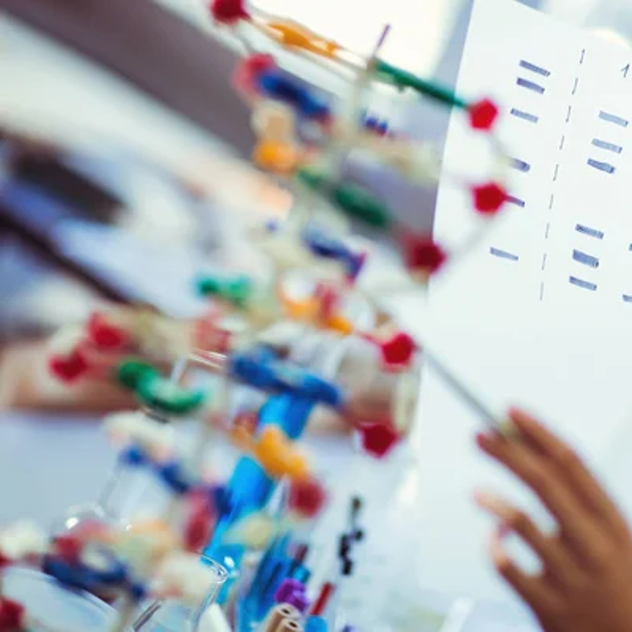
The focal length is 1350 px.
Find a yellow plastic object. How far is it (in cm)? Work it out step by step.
Pixel: (302, 38)
Endpoints: (266, 24), (337, 52)
Size in the image = √((337 - 266)² + (52 - 24)²) = 76 px
Actual size ≈ 4.3 cm
Distance from the camera = focal length × actual size / size in the image = 1350 × 4.3 / 76 = 76.4 cm
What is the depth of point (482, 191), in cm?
82.0
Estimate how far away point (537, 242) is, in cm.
88.4
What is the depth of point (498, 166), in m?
0.858
